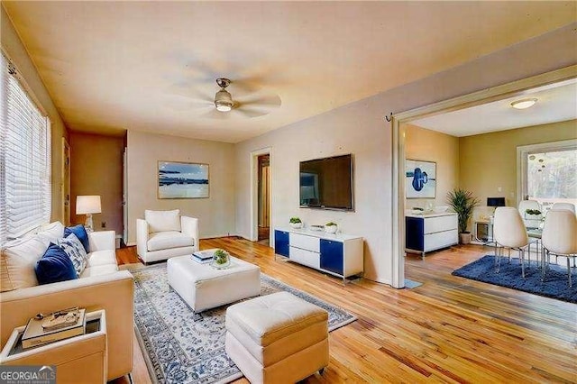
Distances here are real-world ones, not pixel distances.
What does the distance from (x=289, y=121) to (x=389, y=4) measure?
10.3 ft

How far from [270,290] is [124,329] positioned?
174 centimetres

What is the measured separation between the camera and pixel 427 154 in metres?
5.78

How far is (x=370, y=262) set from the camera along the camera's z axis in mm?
3588

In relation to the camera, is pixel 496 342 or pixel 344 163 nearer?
pixel 496 342

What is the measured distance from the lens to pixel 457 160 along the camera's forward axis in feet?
21.4

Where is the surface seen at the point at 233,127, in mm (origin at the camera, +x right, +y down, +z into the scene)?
(-1106, -1285, 5316)

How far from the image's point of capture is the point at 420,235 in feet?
15.6

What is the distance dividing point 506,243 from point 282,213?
3562mm

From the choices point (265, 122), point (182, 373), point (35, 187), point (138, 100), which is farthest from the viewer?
point (265, 122)

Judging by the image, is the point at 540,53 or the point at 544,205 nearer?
the point at 540,53

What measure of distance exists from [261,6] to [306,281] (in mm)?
2999

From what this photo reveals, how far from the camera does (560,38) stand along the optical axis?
2.10m

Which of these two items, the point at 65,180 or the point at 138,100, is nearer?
the point at 138,100

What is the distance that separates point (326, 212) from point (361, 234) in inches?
31.2

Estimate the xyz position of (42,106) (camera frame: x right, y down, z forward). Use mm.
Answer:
(-2795, -969, 3033)

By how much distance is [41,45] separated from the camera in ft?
7.59

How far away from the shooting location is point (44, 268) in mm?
1646

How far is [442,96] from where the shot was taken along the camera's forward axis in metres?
2.85

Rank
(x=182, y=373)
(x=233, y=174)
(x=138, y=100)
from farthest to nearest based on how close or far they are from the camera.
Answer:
(x=233, y=174) → (x=138, y=100) → (x=182, y=373)

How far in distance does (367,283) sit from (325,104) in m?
2.56

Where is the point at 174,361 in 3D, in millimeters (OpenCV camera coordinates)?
(-789, 1176, 1845)

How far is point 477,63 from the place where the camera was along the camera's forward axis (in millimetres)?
2566
